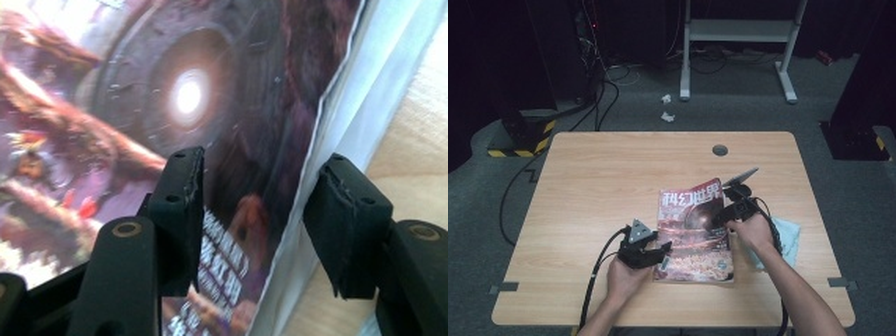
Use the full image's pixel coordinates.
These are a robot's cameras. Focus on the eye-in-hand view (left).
How far off is the glossy magazine at pixel x=132, y=118 from whoever took this picture? Write numbers in words. One hundred forty-one millimetres.
How far off is the spot at pixel x=198, y=110 from whoever took this picture? Write numbers in words. One hundred twenty millimetres.
How far off is the spot at pixel x=433, y=217 from whoever took this picture? Write numbers in words. One hundred sixteen millimetres.
How far off is the spot at pixel x=310, y=278 from whoever took this picture? Write numbers in words. One hundred twenty-nine millimetres.
How far off is the spot at pixel x=87, y=245 from whoever took this picture? Write numbers in words. One hundred fifty-three millimetres.
How far off is the spot at pixel x=126, y=184 from whoever took this picture? Write numbers in words. One hundred forty-two millimetres.
I'm wondering how far the spot at pixel x=198, y=110 is from the glossy magazine at pixel x=132, y=118. Write numbers in words. Thirty-six millimetres.
